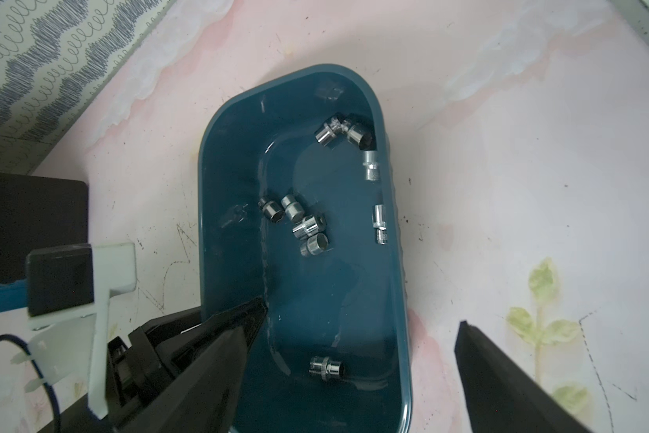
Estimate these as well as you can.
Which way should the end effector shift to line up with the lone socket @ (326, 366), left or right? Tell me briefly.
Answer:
The lone socket @ (326, 366) is positioned to the gripper's left.
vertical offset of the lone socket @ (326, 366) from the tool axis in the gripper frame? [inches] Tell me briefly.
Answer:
The gripper should go 5.3 inches down.
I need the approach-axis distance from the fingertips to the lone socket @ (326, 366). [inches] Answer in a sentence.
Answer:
To be level with the lone socket @ (326, 366), the gripper must still advance 3.0 inches.
